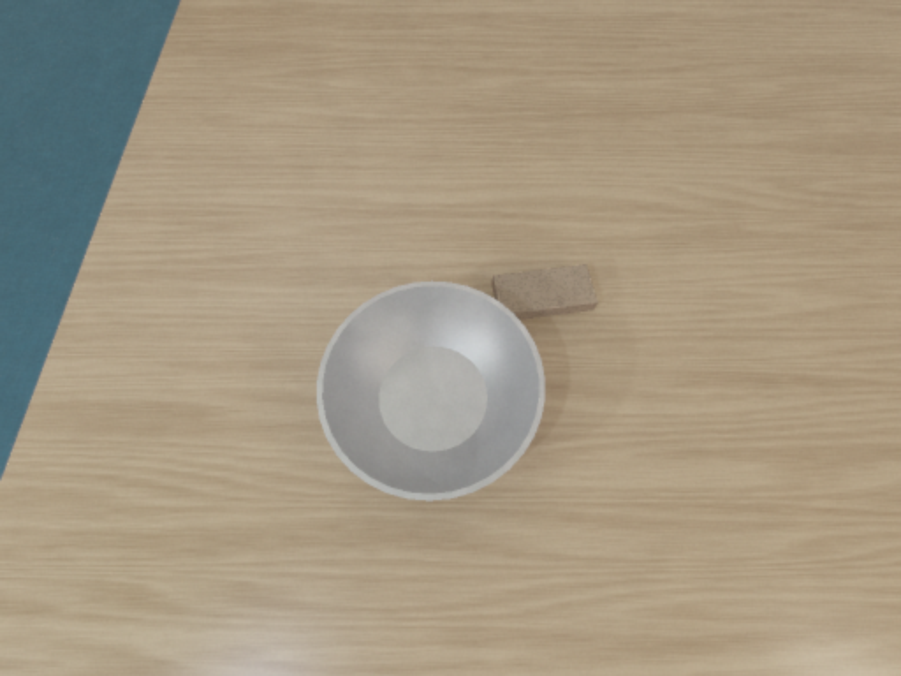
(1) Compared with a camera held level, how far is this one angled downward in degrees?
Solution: 66
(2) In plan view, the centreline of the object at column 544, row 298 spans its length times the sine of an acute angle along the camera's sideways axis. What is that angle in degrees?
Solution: 82
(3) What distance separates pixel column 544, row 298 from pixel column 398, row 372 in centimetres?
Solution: 10.2
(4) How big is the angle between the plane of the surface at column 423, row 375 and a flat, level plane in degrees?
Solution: 0
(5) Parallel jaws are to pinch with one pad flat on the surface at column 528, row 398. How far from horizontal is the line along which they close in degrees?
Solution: 29
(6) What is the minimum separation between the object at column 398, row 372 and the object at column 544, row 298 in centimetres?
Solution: 1.5
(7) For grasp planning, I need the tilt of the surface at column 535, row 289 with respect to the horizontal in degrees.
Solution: 0
